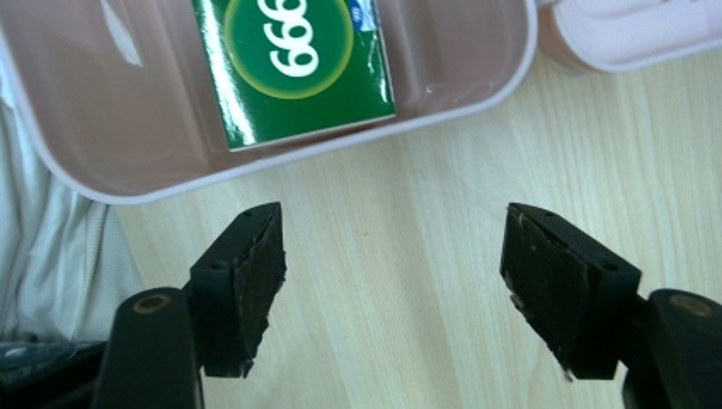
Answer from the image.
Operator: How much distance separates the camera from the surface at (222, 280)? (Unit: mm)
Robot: 67 mm.
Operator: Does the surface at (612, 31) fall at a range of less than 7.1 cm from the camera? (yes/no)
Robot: No.
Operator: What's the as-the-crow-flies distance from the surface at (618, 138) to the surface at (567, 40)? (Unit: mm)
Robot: 173 mm.
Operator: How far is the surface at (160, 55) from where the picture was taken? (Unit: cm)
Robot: 22.0 cm.
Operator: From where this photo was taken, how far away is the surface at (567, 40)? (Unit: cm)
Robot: 12.5 cm.
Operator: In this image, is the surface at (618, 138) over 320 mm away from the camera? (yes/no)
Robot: No.
